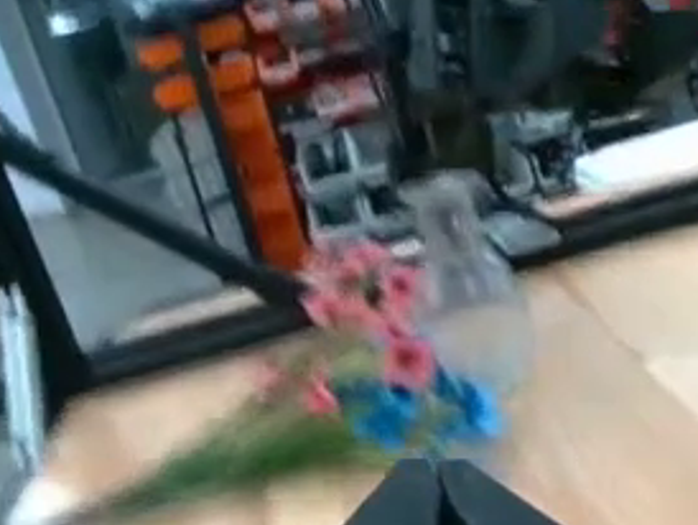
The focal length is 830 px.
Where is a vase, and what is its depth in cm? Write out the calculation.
Location: (472, 304)
Edge pixels: (427, 181), (500, 396)
Size in pixels = sqrt((500 - 427)**2 + (396 - 181)**2) = 227 px
Real size ~ 14.4 cm
Distance = focal length * real size / size in pixels = 830 * 14.4 / 227 = 52.7 cm
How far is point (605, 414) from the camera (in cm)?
46.6
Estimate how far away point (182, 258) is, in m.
0.685
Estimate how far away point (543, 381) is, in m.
0.520
